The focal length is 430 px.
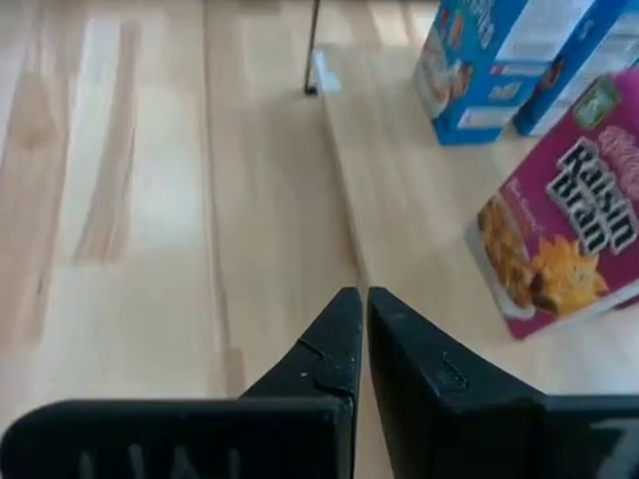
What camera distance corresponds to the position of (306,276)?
0.287 metres

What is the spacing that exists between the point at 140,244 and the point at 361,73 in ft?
0.652

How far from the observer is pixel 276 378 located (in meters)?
0.063

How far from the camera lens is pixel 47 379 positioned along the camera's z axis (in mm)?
239

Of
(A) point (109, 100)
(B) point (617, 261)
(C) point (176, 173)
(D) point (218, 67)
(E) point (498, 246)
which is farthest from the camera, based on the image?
(D) point (218, 67)

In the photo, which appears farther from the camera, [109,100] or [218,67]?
[218,67]

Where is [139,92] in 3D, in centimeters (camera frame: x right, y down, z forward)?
(-14.3, -11.7, 34.5)

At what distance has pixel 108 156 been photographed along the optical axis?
1.026 ft

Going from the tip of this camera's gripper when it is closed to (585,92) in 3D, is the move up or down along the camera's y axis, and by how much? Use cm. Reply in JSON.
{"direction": "up", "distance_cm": 7.8}

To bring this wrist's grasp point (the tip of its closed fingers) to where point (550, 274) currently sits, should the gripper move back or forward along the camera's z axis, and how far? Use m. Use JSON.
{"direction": "forward", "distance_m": 0.091}

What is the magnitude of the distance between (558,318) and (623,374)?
7.3 centimetres

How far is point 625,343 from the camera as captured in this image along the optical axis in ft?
0.796

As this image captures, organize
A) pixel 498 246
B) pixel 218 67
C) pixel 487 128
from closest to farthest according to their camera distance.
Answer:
1. pixel 498 246
2. pixel 487 128
3. pixel 218 67

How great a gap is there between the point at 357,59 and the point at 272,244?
15.8 cm

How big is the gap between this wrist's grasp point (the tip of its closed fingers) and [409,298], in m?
0.137

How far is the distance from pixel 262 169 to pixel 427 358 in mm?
272

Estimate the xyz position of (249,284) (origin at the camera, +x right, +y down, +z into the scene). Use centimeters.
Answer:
(-4.5, 2.9, 28.0)

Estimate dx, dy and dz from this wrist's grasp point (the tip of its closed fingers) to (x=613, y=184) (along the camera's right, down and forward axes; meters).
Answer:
(0.102, -0.039, 0.056)

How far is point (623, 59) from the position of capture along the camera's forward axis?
0.826 ft

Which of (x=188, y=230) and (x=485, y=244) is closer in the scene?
(x=485, y=244)

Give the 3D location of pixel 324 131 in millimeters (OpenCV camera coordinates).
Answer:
(4, -88, 349)

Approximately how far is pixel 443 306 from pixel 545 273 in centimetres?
5.7

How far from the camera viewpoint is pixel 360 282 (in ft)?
0.949

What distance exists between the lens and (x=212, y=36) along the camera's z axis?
1.274 feet

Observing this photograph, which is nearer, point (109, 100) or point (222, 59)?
point (109, 100)

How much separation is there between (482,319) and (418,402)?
192 millimetres

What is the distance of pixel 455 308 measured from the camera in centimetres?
24.1
